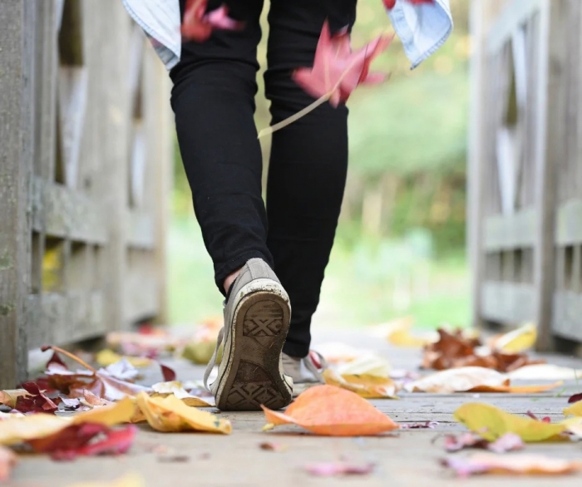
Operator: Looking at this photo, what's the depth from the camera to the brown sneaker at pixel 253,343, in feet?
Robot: 5.2
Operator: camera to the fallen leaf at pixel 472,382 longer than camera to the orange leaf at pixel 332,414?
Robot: yes
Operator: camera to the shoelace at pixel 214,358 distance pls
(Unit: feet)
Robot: 5.5
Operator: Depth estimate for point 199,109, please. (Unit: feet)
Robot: 5.4
